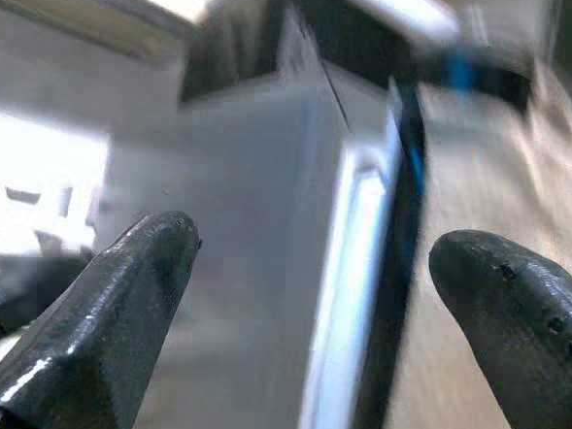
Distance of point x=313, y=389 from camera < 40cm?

yep

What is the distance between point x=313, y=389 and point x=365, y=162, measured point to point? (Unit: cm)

11.7

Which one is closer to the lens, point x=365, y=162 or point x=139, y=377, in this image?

point x=139, y=377

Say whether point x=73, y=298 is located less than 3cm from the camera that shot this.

nope

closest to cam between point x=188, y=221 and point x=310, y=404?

point x=188, y=221

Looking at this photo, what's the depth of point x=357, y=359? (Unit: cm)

19.2

